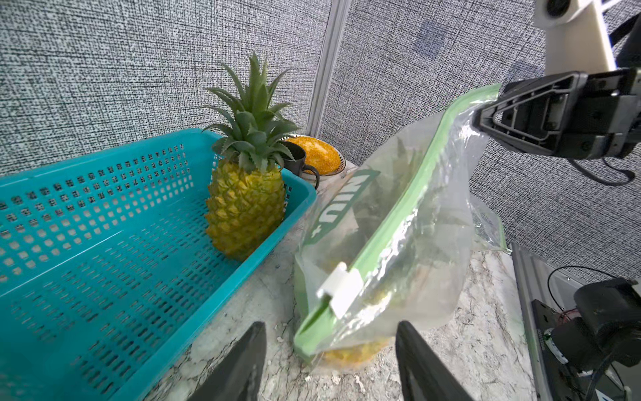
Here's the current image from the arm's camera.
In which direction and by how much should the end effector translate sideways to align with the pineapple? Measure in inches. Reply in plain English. Laterally, the pineapple lies away from the gripper tips by 4 inches to the left.
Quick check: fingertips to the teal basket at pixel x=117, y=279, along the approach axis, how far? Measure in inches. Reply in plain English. Projected onto the approach axis, the distance from the fingertips to the teal basket comes to 6 inches.
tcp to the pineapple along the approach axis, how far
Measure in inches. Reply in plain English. In the gripper's forward direction, the gap from the tips to the pineapple measures 7 inches.
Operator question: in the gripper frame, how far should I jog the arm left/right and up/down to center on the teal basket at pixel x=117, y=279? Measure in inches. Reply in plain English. To line the gripper up with the teal basket at pixel x=117, y=279 in its own frame, it should move 10 inches to the left and 5 inches down.
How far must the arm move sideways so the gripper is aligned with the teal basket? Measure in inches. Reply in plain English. The arm's lateral step to align the jaws with the teal basket is 10 inches to the left.
